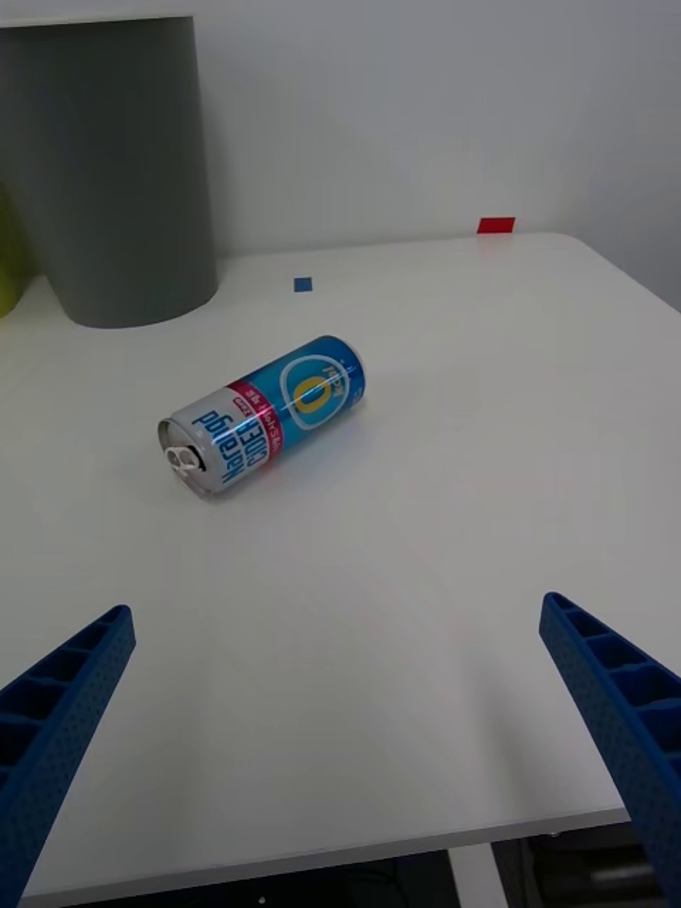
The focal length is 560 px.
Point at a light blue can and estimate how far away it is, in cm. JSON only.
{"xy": [264, 413], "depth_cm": 32.5}
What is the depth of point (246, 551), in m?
0.299
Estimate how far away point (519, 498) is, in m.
0.321
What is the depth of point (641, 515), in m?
0.305
